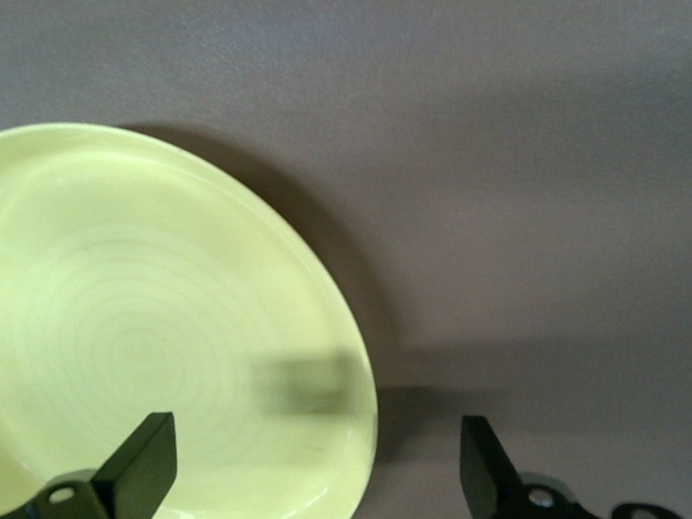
<question>Estimate the camera's range to the yellow plate located at (x=141, y=336). Roughly is fine.</question>
<answer>Around 177 mm.</answer>
<question>Report the depth value at the surface at (x=434, y=382). Roughly is fine.</question>
<answer>Around 166 mm.</answer>
<question>Compute the depth of the surface at (x=672, y=55) in camera coordinates. Roughly is fine.</question>
<answer>Around 123 mm.</answer>
<question>Tell me which of the surface at (x=97, y=510) and the surface at (x=508, y=214) sits nearer to the lens.</question>
<answer>The surface at (x=97, y=510).</answer>
<question>Report the depth value at the surface at (x=139, y=208). Roughly is fine.</question>
<answer>Around 159 mm.</answer>
<question>The surface at (x=311, y=492) — depth? Roughly is fine.</question>
<answer>Around 181 mm.</answer>
<question>Compute the depth of the surface at (x=319, y=189) in camera coordinates. Roughly is fine.</question>
<answer>Around 152 mm.</answer>
